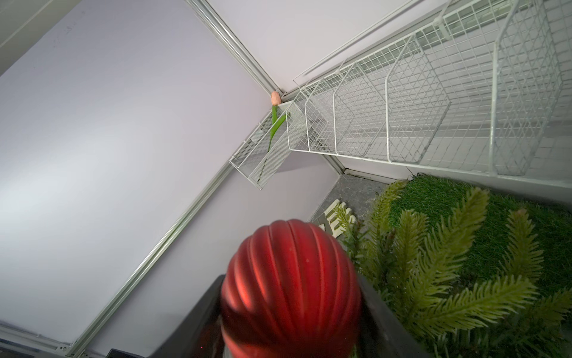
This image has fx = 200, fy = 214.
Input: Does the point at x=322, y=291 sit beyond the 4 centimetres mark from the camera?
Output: yes
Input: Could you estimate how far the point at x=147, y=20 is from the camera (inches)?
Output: roughly 23.4 inches
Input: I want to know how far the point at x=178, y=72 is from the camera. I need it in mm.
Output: roughly 638 millimetres
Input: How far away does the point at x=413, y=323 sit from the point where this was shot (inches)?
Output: roughly 6.0 inches
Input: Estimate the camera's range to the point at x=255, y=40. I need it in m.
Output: roughly 0.589 metres
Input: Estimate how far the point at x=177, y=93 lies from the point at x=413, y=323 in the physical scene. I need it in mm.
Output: roughly 751 millimetres
